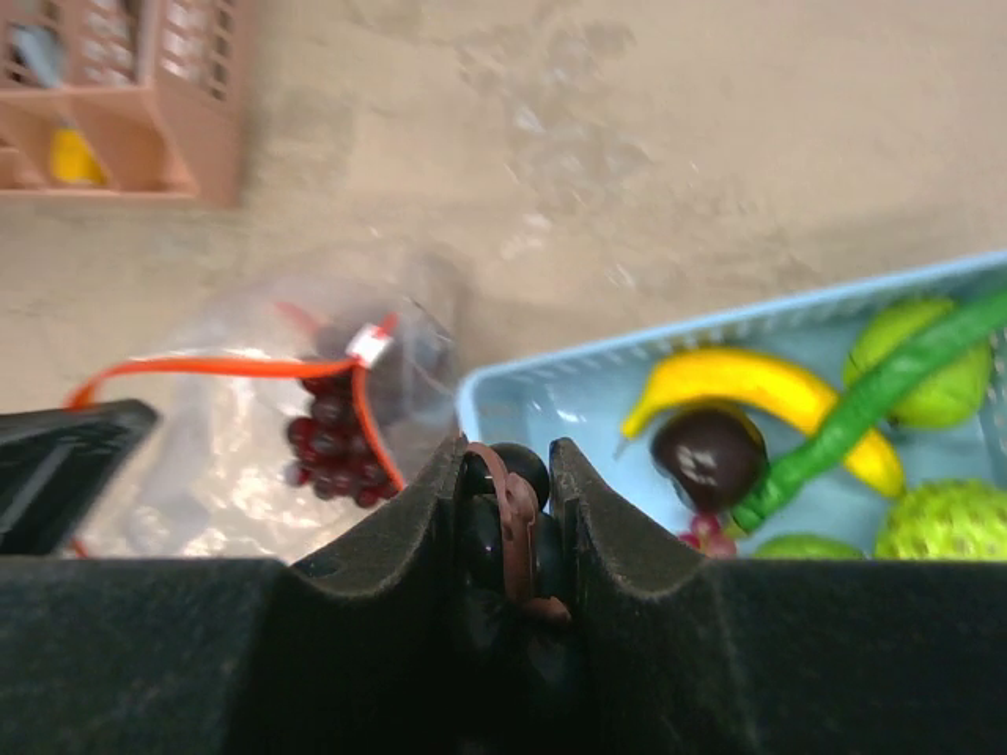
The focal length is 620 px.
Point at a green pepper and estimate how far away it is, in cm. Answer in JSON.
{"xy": [941, 342], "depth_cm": 27.9}
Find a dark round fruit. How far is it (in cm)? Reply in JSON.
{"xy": [711, 449], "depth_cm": 33.8}
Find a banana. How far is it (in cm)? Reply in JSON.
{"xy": [752, 378], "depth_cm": 35.2}
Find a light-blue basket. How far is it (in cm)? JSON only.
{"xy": [575, 392], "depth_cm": 41.7}
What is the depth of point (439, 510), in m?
0.100
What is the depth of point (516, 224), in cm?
43.4
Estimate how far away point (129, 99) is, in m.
0.444
